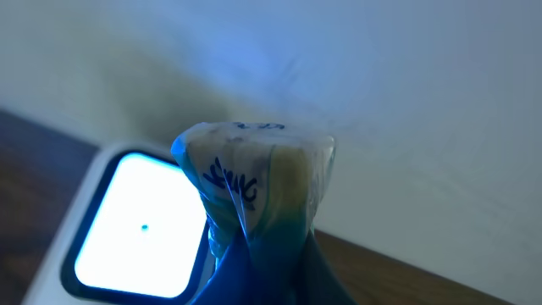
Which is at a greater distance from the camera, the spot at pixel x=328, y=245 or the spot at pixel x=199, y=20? the spot at pixel x=328, y=245
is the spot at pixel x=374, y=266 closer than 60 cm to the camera yes
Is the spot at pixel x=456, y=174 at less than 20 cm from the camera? no
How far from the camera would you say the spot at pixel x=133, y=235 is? 18.1 cm
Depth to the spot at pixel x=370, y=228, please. 35.4 cm
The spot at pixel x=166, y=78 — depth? 19.8 cm
